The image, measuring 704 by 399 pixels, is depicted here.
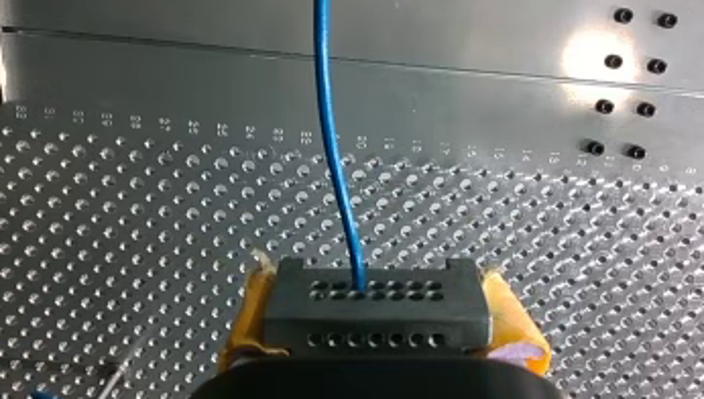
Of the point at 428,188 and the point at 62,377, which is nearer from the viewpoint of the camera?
the point at 428,188

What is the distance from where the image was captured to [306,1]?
0.412 meters

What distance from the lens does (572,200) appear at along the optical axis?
1.474ft

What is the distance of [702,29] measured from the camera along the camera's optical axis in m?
0.412

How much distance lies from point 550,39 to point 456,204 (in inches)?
5.15

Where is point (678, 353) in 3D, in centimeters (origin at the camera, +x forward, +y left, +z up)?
(48.5, -26.2, -12.3)

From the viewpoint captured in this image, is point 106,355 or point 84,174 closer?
point 84,174

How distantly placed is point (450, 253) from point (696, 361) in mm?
223

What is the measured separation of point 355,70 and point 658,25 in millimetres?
206

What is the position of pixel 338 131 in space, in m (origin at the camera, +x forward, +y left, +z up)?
(0.437, 0.009, 0.049)

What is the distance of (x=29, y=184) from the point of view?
453 millimetres

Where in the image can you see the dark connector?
(375, 310)

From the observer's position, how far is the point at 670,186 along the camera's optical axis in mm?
445

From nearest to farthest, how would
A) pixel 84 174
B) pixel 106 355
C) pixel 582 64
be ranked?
pixel 582 64 → pixel 84 174 → pixel 106 355

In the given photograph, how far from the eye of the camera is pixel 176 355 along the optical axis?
49.3 cm

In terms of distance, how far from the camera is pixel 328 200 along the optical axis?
45.6cm

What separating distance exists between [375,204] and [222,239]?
11.9 cm

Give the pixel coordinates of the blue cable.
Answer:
[330,133]

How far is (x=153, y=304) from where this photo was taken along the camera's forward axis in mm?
480
